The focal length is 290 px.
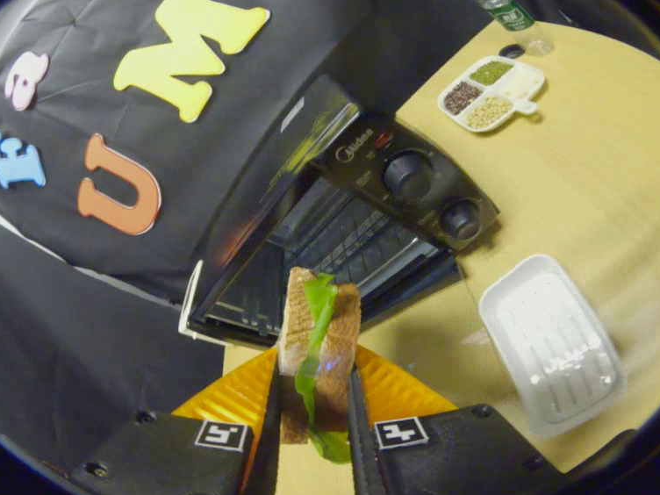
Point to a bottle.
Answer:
(498, 3)

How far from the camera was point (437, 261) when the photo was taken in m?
0.282

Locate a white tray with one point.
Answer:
[555, 346]

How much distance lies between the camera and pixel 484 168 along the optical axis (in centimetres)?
30.9

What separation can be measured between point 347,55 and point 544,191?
18.44 inches

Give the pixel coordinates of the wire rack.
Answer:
(347, 245)

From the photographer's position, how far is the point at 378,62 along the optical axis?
455 mm

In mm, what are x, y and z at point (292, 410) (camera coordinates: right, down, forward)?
(-14, 76, 97)

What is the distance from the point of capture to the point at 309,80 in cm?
47.7

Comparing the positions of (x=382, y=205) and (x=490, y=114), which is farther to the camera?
(x=490, y=114)

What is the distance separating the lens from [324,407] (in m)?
0.097

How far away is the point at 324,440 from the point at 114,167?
783 mm

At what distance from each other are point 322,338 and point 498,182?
30.0 centimetres

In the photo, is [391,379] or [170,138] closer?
[391,379]

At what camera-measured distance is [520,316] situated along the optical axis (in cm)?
20.3

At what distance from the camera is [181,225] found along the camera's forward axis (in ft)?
2.258

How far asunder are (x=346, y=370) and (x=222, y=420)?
54mm

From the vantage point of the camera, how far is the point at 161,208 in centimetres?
64.5

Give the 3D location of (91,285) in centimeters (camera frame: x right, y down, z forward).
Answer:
(-69.9, 14.1, 59.9)

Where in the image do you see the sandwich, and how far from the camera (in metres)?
(317, 346), 0.106 metres

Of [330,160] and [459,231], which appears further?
[459,231]
